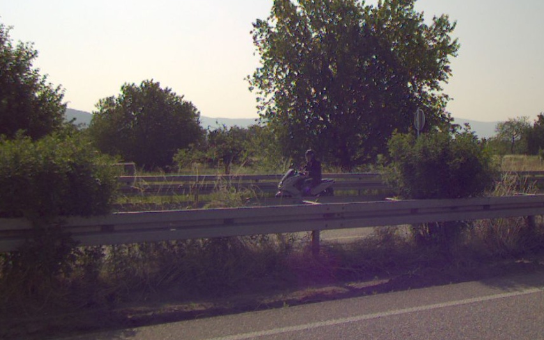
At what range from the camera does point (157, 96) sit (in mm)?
64977

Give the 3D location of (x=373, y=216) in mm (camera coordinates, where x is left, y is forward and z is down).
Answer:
(-1258, 7800, 548)

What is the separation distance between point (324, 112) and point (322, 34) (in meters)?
4.02

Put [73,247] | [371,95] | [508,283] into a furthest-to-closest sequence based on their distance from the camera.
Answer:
1. [371,95]
2. [508,283]
3. [73,247]

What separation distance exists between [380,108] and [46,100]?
671 inches

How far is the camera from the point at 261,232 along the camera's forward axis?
299 inches

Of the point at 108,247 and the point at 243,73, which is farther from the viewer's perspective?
the point at 243,73

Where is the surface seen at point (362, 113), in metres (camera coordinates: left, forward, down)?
(-4.49, 30.62, -2.66)

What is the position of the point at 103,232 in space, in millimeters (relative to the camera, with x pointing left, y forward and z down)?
(1635, 6200, 579)

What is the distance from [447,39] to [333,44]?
20.7ft

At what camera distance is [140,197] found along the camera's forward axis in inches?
274

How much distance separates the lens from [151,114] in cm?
6240

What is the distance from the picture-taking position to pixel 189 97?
65653 millimetres

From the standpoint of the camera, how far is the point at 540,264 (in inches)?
327

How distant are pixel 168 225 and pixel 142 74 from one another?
62098mm

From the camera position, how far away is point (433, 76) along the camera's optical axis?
1316 inches

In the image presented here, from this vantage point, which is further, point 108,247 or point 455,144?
point 455,144

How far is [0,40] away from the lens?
57.2 feet

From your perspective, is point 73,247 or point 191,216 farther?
point 191,216

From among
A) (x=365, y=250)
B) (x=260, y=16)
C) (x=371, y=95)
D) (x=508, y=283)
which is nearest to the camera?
(x=508, y=283)

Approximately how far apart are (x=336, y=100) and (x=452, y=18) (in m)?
7.24

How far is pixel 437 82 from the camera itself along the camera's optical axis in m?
32.2

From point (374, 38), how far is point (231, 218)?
83.1ft
